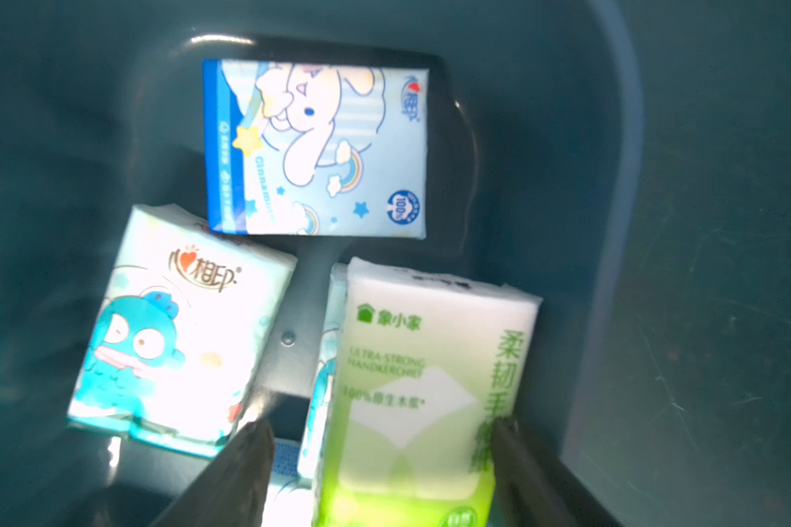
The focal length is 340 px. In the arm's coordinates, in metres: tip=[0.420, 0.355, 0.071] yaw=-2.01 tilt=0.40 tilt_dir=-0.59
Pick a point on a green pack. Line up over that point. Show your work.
Green pack: pixel (418, 384)
Spot straight below the gripper: (389, 457)
Error right in the picture ≈ 0.007 m
Error up in the picture ≈ 0.021 m
Picture right, in the arm's axes = (cos(yaw), sin(yaw)) = (cos(-2.01), sin(-2.01)) = (-0.425, -0.905)
Picture up, in the arm's axes = (-sin(yaw), cos(yaw)) = (0.905, -0.425)
Move = error right × picture right + error up × picture up = 0.007 × (-0.425, -0.905) + 0.021 × (0.905, -0.425) = (0.016, -0.015) m
Goal = tip + move = (0.420, 0.355) + (0.016, -0.015) = (0.436, 0.340) m
Length of the move = √(0.016² + (-0.015)²) = 0.022 m
Lined up to begin with (within 0.02 m)? 0.022 ≥ 0.02, so no
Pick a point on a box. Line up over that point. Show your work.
Box: pixel (613, 176)
Spot straight below the gripper: (389, 457)
Error right in the picture ≈ 0.054 m
Error up in the picture ≈ 0.072 m
Picture right, in the arm's axes = (cos(yaw), sin(yaw)) = (cos(-2.01), sin(-2.01)) = (-0.425, -0.905)
Picture up, in the arm's axes = (-sin(yaw), cos(yaw)) = (0.905, -0.425)
Move = error right × picture right + error up × picture up = 0.054 × (-0.425, -0.905) + 0.072 × (0.905, -0.425) = (0.042, -0.079) m
Goal = tip + move = (0.420, 0.355) + (0.042, -0.079) = (0.462, 0.276) m
Length of the move = √(0.042² + (-0.079)²) = 0.089 m
Lined up to begin with (within 0.02 m)? 0.089 ≥ 0.02, so no
